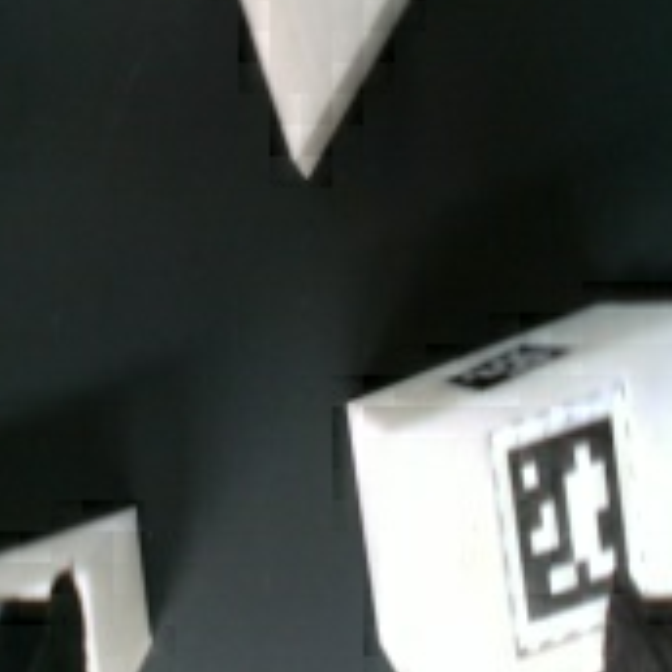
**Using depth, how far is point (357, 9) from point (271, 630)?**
Approx. 9.2 centimetres

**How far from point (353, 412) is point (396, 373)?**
Approx. 1.3 centimetres

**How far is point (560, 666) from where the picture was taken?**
Approx. 12.5 centimetres

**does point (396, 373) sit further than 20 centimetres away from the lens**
No

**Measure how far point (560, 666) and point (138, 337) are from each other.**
Approx. 10.8 centimetres

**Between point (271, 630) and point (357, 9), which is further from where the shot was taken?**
Point (271, 630)

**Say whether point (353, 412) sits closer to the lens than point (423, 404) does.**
No

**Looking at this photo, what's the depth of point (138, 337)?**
Approx. 15.9 centimetres

